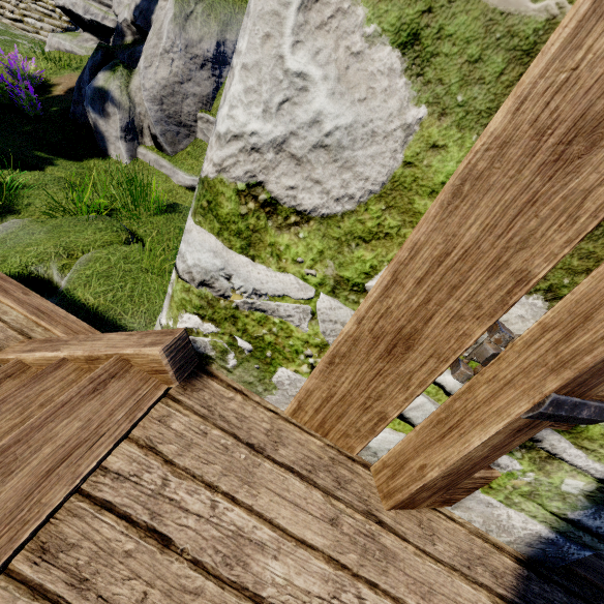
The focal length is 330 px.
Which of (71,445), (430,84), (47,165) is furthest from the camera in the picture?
(47,165)

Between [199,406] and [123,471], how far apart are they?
38 centimetres

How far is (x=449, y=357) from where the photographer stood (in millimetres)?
1262

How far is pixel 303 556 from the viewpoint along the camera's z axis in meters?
1.19

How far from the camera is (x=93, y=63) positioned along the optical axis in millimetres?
6180

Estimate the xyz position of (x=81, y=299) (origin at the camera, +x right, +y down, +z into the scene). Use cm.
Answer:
(-215, -2, 318)

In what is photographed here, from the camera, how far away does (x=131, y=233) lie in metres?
4.36

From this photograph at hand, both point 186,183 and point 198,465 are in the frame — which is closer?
point 198,465

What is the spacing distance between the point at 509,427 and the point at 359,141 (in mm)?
1063

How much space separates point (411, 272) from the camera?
1.16m

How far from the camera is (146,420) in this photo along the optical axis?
4.31 feet

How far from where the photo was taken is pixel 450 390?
4.39 feet

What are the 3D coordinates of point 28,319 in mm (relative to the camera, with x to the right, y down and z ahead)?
(-1680, 107, 2002)

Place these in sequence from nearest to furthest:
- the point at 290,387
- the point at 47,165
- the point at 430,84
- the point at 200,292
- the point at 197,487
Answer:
1. the point at 430,84
2. the point at 197,487
3. the point at 200,292
4. the point at 290,387
5. the point at 47,165

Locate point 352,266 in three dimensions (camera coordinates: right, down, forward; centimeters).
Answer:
(18, -13, 122)

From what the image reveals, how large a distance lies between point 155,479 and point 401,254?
1179 millimetres

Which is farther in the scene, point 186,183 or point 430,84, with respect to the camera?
point 186,183

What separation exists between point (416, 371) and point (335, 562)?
0.79 m

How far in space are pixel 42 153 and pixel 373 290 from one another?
23.2ft

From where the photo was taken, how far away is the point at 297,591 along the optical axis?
1100 mm

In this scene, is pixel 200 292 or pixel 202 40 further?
pixel 202 40

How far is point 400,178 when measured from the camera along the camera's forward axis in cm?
105

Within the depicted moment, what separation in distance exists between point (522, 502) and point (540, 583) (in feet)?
1.47
